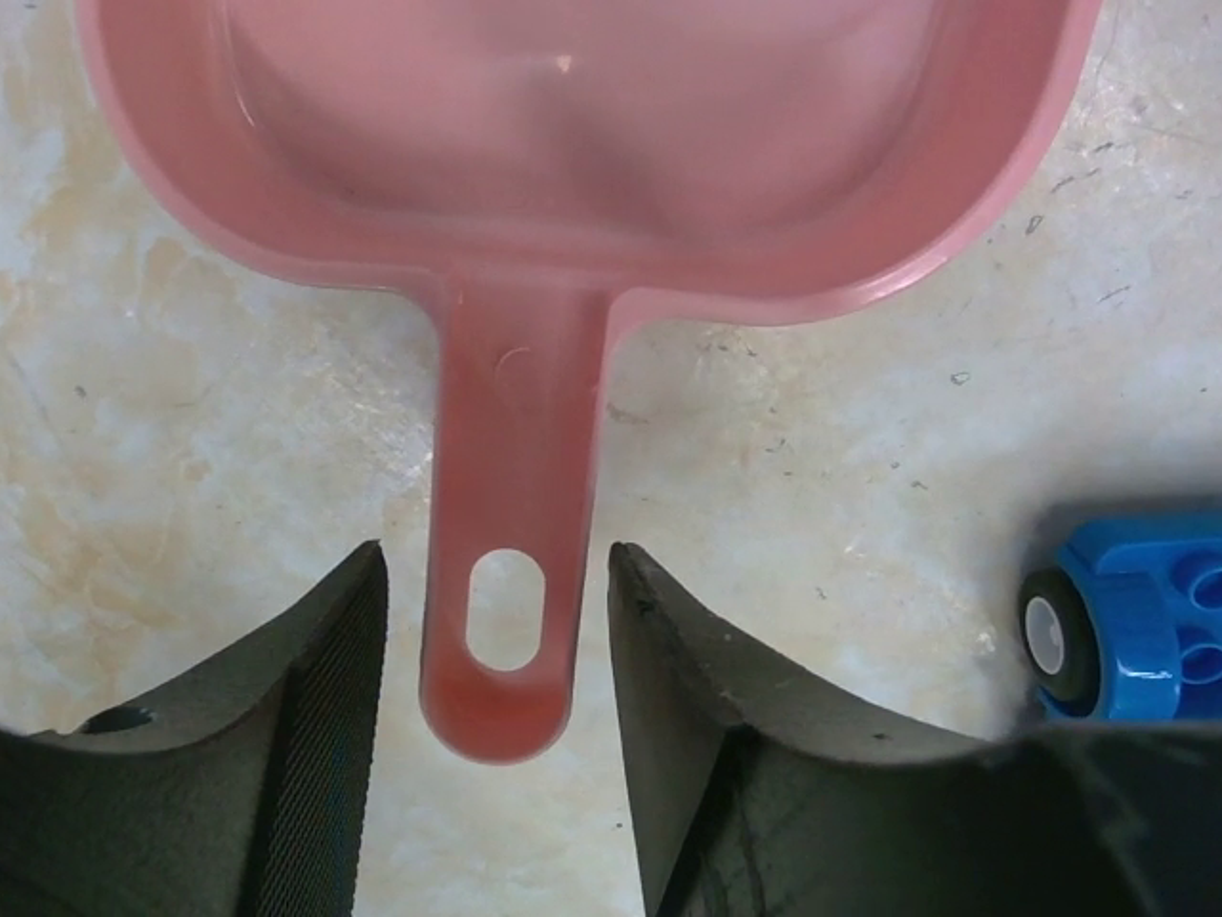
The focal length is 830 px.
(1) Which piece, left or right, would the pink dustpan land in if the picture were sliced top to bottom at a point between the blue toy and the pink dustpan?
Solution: left
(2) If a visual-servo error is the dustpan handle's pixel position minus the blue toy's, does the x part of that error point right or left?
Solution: left
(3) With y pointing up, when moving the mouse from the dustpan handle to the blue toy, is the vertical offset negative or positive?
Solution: negative
